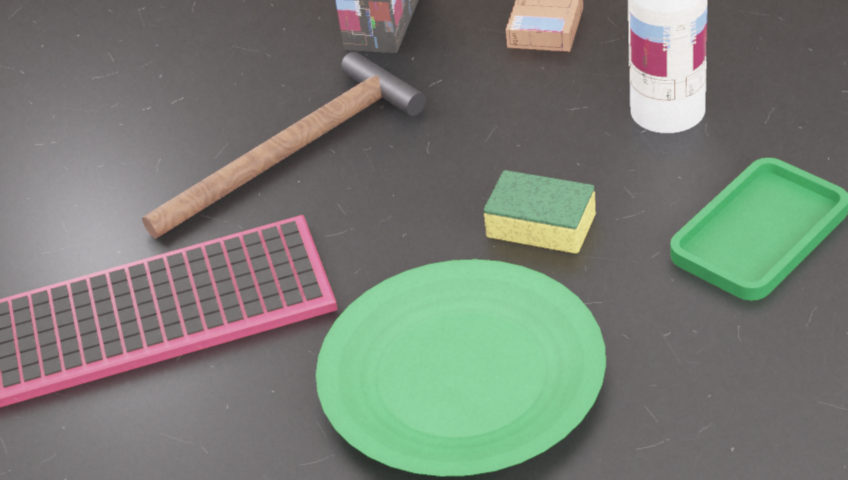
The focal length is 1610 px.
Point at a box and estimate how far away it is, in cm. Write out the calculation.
Position in the image: (543, 24)
Edge pixels: (507, 25), (577, 25)
Size in the image = 577 - 507 = 70 px
Real size ~ 7.6 cm
Distance = focal length * real size / size in the image = 1610 * 7.6 / 70 = 174.8 cm
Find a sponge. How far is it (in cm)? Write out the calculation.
Position in the image: (540, 211)
Edge pixels: (487, 202), (591, 220)
Size in the image = sqrt((591 - 487)**2 + (220 - 202)**2) = 106 px
Real size ~ 10.0 cm
Distance = focal length * real size / size in the image = 1610 * 10.0 / 106 = 151.9 cm
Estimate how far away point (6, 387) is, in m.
1.459
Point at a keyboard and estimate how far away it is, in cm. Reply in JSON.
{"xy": [159, 308], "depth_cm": 150.9}
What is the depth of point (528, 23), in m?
1.760
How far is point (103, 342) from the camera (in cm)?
148.4
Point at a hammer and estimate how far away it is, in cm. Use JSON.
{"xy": [290, 140], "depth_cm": 166.3}
